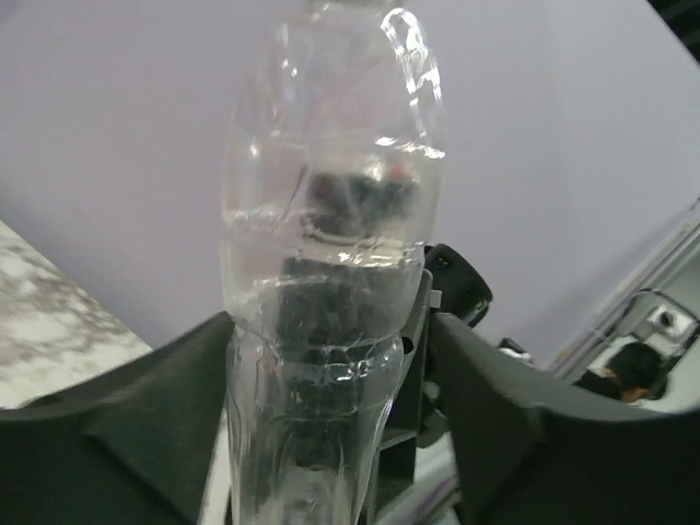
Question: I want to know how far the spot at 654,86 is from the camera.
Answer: Close to 69.5 cm.

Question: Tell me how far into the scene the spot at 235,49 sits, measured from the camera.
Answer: It's 67.6 cm away.

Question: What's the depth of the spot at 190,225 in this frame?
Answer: The spot at 190,225 sits about 70.3 cm away.

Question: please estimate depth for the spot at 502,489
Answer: It's 8.3 cm away.

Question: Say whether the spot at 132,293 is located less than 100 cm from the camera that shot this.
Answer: yes

